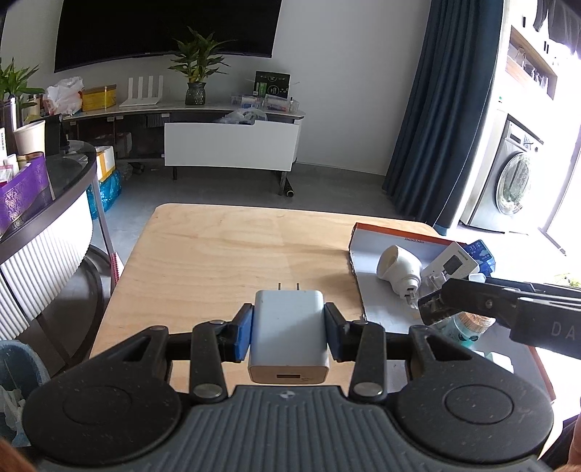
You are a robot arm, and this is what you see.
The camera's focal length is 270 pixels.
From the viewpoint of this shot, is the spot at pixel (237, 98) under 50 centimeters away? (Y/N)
N
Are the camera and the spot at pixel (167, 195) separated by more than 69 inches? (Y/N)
N
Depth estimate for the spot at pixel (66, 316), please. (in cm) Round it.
The camera is separated from the spot at pixel (66, 316) by 58 centimeters.
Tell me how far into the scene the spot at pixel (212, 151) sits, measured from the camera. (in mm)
The z-distance from the camera to the spot at pixel (212, 151) is 1112 millimeters.
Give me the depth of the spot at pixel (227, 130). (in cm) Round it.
From the lens, the spot at pixel (227, 130) is about 107 centimeters away.
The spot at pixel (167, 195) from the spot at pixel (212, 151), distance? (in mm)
In the real scene, the spot at pixel (167, 195) and the spot at pixel (212, 151) are separated by 351 millimeters, point to point.
